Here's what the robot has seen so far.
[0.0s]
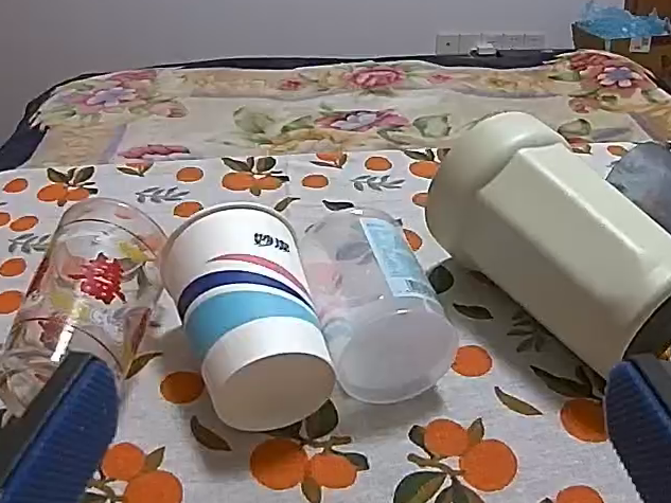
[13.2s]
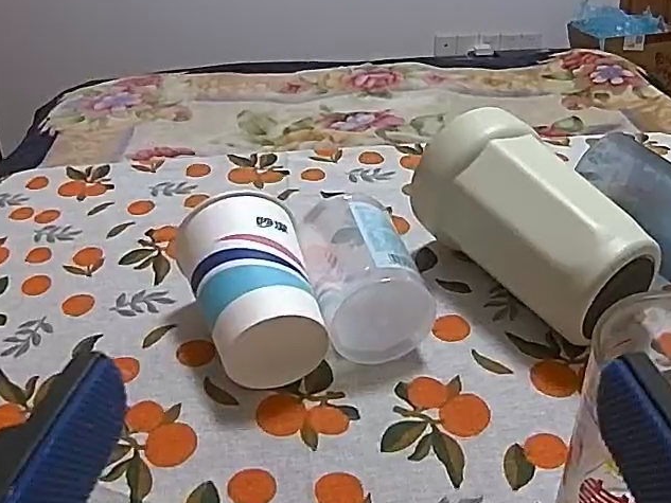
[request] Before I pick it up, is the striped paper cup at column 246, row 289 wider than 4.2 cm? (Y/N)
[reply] Y
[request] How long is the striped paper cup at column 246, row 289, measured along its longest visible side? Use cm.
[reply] Roughly 10.2 cm
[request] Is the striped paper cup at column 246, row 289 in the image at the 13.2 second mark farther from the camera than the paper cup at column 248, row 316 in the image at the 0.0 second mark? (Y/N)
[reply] Y
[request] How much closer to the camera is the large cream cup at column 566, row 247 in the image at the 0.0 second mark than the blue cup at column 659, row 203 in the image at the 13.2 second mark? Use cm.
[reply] 8.2 cm
